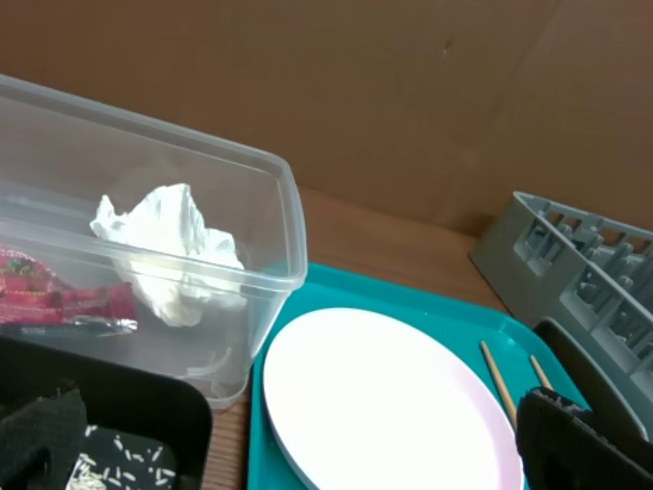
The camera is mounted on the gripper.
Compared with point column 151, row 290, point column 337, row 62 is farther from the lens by 0.316 metres.
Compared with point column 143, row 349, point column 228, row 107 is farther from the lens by 0.313 metres.
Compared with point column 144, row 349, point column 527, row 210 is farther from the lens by 0.309 metres.
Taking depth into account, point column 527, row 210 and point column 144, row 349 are 0.472 metres apart.
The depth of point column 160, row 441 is 0.245 metres.
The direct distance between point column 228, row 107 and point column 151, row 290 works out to 0.386 metres.
